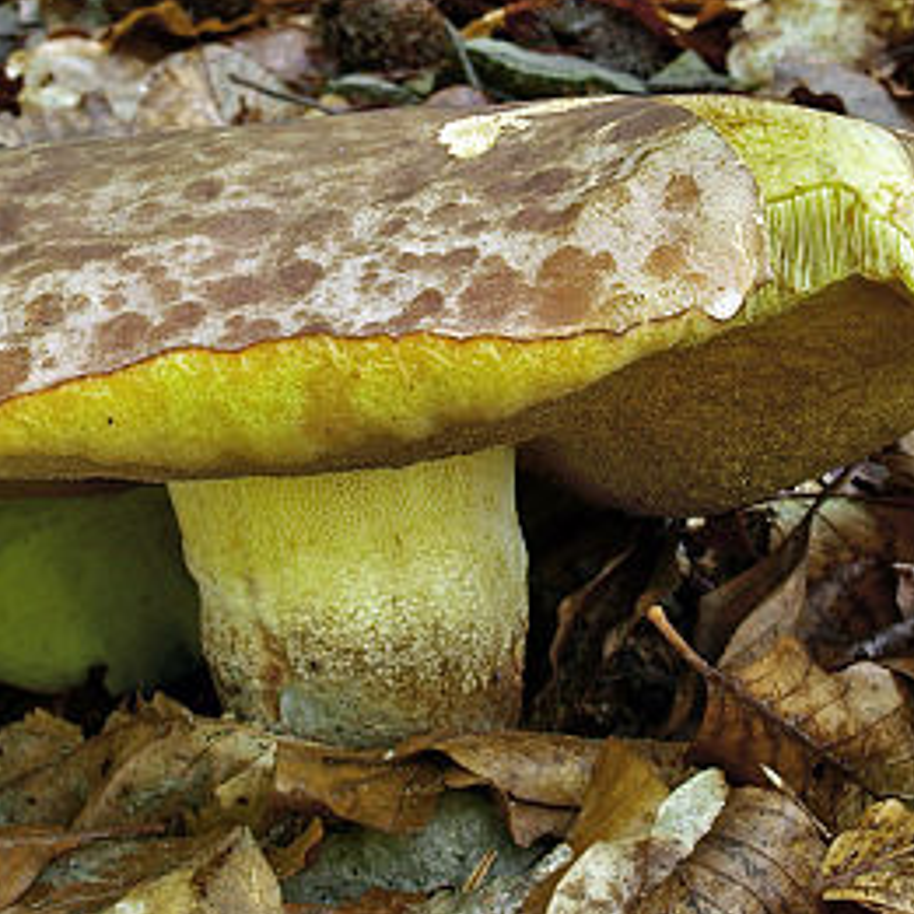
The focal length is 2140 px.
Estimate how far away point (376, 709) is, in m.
0.308
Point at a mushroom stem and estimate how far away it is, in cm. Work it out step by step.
Position in the image: (362, 597)
Edges: (194, 579), (527, 611)
Size in pixels = √((527 − 194)² + (611 − 579)²) = 335 px
Physical size ≈ 4.8 cm
Depth = focal length × physical size ÷ size in pixels = 2140 × 4.8 ÷ 335 = 30.7 cm
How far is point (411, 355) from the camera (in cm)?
23.1
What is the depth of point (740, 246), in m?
0.239
